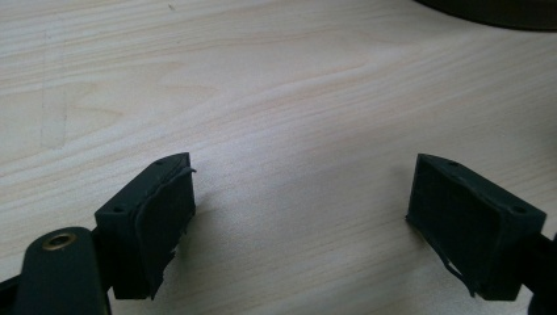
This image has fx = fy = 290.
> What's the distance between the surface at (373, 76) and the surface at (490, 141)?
5.8 cm.
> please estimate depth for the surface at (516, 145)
12.1 cm.
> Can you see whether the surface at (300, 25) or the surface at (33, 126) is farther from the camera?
The surface at (300, 25).
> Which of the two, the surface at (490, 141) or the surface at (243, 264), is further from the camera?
The surface at (490, 141).
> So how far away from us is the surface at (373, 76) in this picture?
13.9 cm.
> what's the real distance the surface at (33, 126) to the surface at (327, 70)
13.7 cm.
